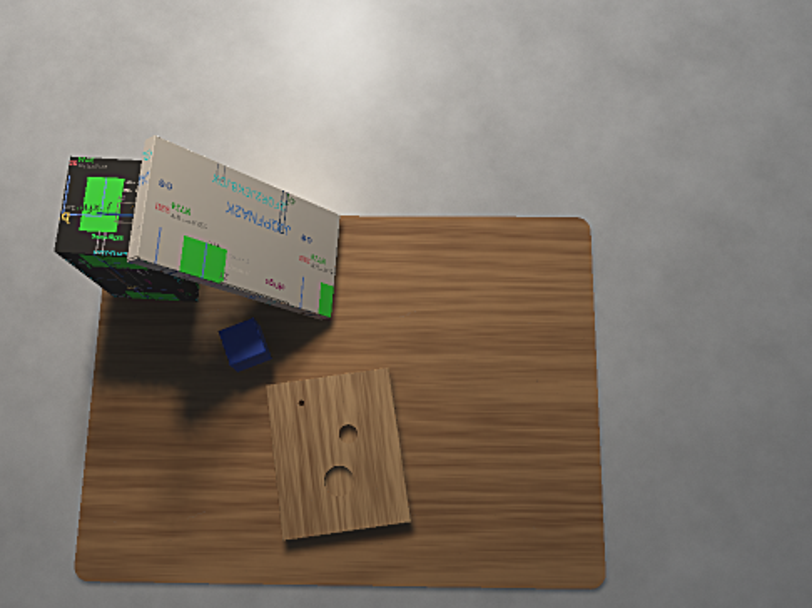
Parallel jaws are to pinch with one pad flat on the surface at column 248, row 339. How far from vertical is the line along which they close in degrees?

0°

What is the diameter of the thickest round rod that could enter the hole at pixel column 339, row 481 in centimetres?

2.6cm

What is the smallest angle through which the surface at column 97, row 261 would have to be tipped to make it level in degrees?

89°

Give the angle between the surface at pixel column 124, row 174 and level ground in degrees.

0°

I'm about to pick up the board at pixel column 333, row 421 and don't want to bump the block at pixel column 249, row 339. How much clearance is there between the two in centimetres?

2.2cm

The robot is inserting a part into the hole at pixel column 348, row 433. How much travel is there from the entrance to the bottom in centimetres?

0.7cm

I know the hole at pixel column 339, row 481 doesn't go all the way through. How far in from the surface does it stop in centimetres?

0.5cm

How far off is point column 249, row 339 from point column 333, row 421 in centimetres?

10.1cm

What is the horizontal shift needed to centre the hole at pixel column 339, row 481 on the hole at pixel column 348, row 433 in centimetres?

4.1cm

